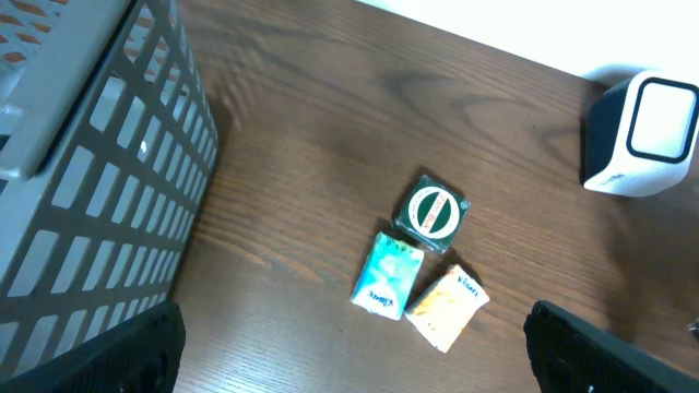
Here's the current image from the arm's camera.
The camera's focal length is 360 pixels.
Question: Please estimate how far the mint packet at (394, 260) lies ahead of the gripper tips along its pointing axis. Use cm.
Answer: 22.0 centimetres

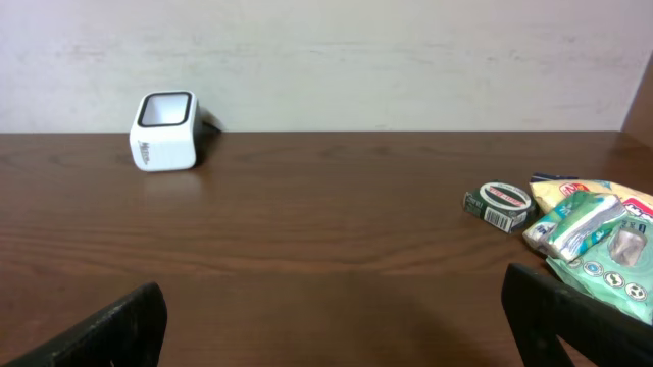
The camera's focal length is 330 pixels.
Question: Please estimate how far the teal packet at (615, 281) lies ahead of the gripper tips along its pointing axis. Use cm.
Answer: 14.1 centimetres

